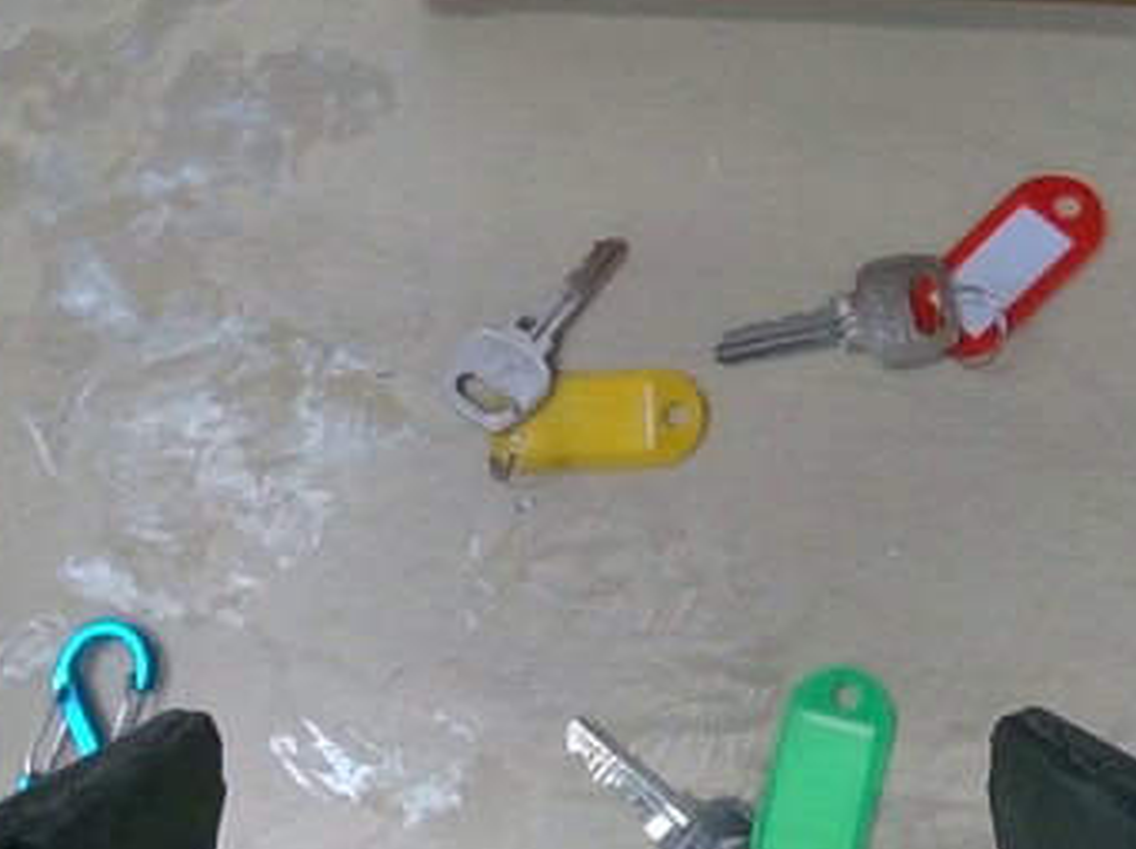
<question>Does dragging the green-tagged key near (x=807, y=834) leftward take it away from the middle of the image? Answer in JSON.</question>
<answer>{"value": "no"}</answer>
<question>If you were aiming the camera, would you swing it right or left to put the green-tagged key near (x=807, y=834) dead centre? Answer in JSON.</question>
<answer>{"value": "right"}</answer>
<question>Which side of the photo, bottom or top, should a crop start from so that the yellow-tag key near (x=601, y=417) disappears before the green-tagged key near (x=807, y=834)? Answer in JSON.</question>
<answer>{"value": "top"}</answer>
